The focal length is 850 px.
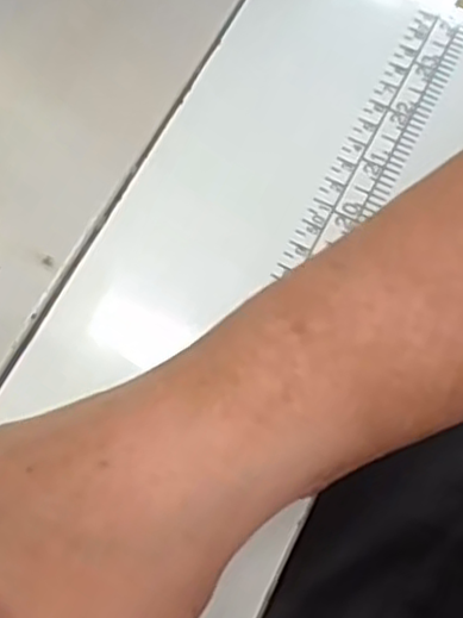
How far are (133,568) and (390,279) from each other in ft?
0.293

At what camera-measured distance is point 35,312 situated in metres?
0.289

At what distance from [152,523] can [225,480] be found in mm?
18

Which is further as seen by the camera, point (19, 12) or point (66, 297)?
point (19, 12)

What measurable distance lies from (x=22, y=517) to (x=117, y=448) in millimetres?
25

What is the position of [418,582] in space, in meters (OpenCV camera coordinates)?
(0.093, 0.137, 0.436)

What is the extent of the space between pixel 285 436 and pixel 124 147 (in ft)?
0.534

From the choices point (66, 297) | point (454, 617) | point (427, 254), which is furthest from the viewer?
point (454, 617)

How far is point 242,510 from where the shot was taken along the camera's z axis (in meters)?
0.186

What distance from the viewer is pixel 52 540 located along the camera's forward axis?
0.586 ft

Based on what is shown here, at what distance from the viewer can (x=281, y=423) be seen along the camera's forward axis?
0.187 meters

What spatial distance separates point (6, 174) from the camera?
12.11 inches

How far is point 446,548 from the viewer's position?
17.18 inches

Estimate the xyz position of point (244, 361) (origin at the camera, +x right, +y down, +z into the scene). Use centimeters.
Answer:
(0.3, 1.2, 19.4)

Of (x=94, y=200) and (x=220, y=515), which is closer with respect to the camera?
(x=220, y=515)

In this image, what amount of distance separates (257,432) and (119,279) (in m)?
0.136

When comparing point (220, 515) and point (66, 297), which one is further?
point (66, 297)

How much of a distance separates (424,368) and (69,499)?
85 millimetres

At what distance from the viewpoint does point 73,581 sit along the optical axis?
0.177 m

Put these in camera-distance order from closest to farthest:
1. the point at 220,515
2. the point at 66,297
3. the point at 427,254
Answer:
the point at 220,515 < the point at 427,254 < the point at 66,297

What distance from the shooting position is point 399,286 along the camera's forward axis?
0.204 meters

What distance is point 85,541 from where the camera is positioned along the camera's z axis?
178 millimetres

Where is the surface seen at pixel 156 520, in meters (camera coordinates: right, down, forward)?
(-0.016, 0.045, 0.178)
